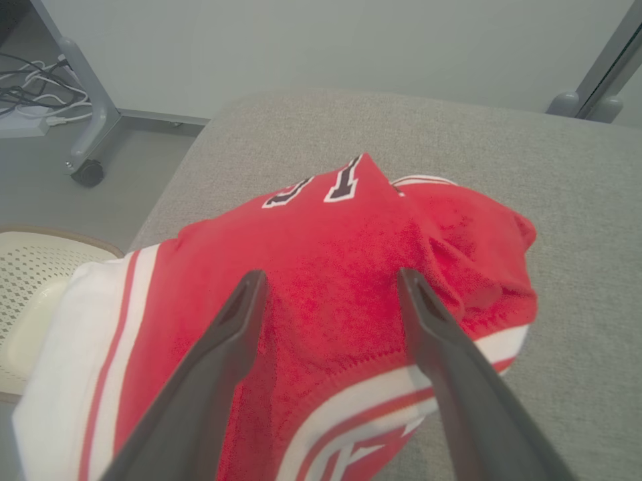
Operator: Would you say the spot at pixel 438,114 or the spot at pixel 133,318 is farther from the camera?
Robot: spot at pixel 438,114
Operator: Depth estimate for the spot at pixel 60,97, please. In mm, please. Number only.
Robot: 938
Operator: Not the pixel distance, the real one: how far is the spot at pixel 133,318 from the spot at pixel 308,93? In mm, please. Number only.
Robot: 292
Operator: How far is the spot at pixel 384,363 from me, looking through this camera? In mm, please. Number only.
Robot: 93
Operator: Find the depth of the spot at pixel 405,133. In mm, please. Number only.
Robot: 296
Operator: If I'm looking through this camera, how far away is the spot at pixel 297,390? In mm, please. Number only.
Robot: 98
